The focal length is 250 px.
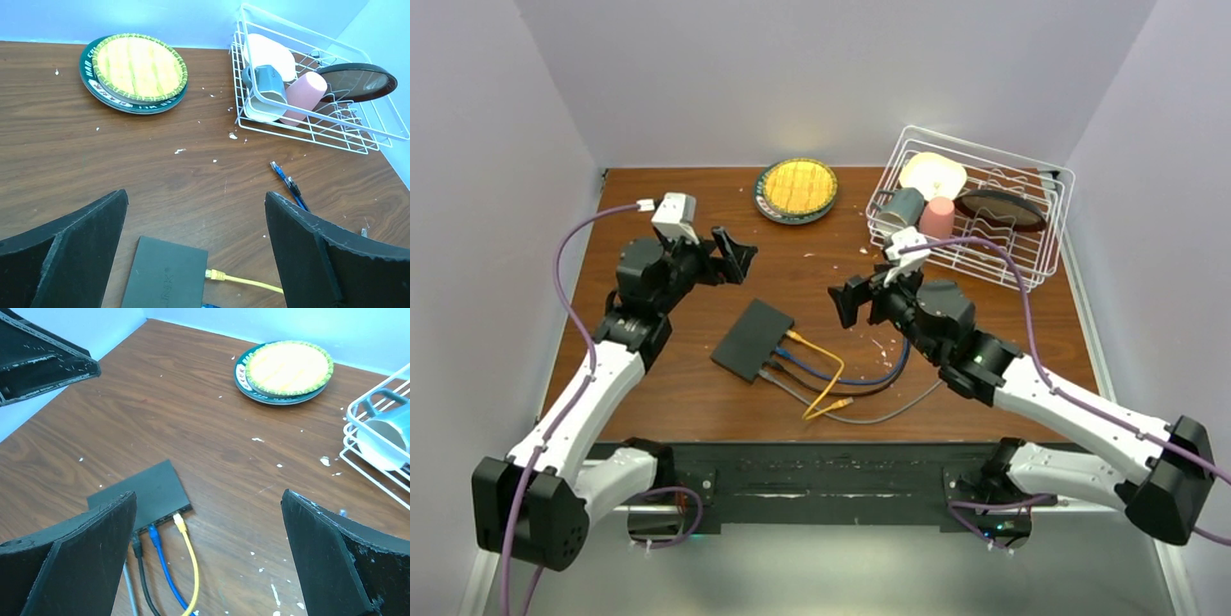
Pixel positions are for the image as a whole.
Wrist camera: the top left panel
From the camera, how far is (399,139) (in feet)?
1.834

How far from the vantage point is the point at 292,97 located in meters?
0.523

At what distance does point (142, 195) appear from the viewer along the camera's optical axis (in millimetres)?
389

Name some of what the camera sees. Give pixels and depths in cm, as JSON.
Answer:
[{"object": "dark round plate", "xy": [355, 80], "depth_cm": 57.0}, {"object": "pink cup", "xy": [306, 96], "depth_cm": 50.7}, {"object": "grey mug", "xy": [269, 84], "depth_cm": 48.4}, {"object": "white dish", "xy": [272, 51], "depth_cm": 61.8}]

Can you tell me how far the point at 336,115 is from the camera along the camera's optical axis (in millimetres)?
673

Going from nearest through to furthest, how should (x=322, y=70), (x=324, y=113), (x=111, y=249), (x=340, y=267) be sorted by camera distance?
(x=340, y=267), (x=111, y=249), (x=322, y=70), (x=324, y=113)

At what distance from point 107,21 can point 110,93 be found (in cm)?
15.7

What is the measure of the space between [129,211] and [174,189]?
8.0 centimetres

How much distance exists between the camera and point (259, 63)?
578 millimetres

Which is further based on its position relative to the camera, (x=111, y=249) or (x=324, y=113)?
(x=324, y=113)

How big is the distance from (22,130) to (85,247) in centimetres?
36.5

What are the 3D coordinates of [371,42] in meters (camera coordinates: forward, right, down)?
(0.719, 0.474, -0.330)

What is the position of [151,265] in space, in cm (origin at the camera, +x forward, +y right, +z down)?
(32.2, -7.5, 14.1)

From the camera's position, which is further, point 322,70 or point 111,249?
point 322,70

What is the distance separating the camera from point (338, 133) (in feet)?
2.154

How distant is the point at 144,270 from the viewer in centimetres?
31.5

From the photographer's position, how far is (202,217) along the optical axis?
0.407m

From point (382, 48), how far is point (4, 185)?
0.915m
